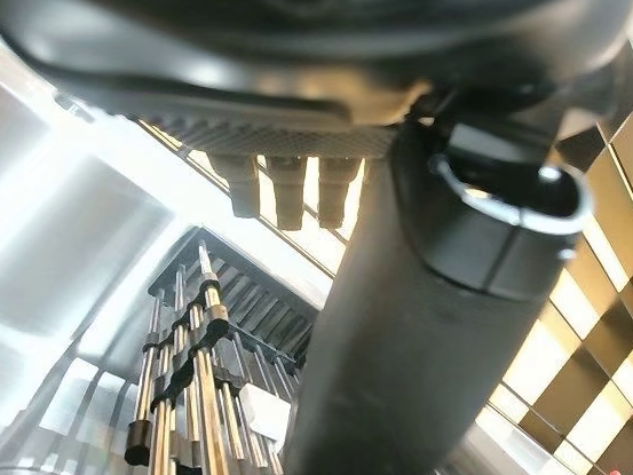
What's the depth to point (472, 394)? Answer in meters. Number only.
0.066

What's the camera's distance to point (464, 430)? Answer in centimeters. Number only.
7.2

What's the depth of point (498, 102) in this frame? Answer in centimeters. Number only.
5.0

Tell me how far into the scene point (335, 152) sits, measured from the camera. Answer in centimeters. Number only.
7.7

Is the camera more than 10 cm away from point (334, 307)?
nope

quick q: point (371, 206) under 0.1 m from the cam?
yep

